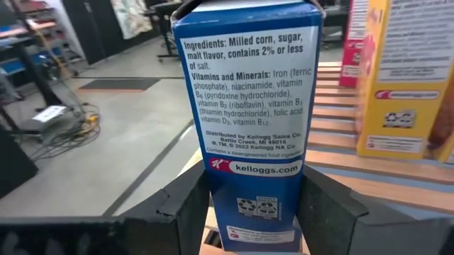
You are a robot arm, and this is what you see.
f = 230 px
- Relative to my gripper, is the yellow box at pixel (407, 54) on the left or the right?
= right
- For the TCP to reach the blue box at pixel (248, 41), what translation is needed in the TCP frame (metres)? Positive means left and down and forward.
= 0.005, -0.057, -0.032
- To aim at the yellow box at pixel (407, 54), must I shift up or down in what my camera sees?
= up
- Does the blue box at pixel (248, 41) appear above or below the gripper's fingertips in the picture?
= above
